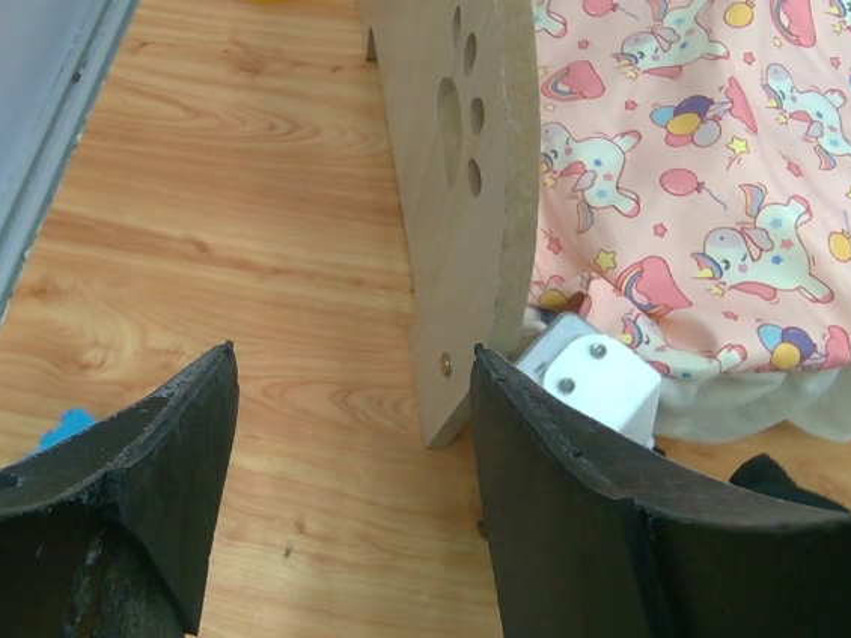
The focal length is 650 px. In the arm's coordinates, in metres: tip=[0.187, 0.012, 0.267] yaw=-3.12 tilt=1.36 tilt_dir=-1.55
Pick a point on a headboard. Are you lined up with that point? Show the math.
Headboard: at (464, 172)
Spot straight below the gripper: (338, 515)
Error right in the picture ≈ 0.045 m
Error up in the picture ≈ 0.110 m
Picture right, in the arm's axes = (cos(yaw), sin(yaw)) = (cos(-3.12), sin(-3.12)) = (-1.000, -0.022)
Picture up, in the arm's axes = (-sin(yaw), cos(yaw)) = (0.022, -1.000)
Move = error right * picture right + error up * picture up = 0.045 * (-1.000, -0.022) + 0.110 * (0.022, -1.000) = (-0.043, -0.111) m
Goal = tip + move = (0.187, 0.012) + (-0.043, -0.111) = (0.144, -0.099) m
Distance to move = sqrt((-0.043)^2 + (-0.111)^2) = 0.119 m
Lined up (within 0.02 m)? 0.119 >= 0.02, so no
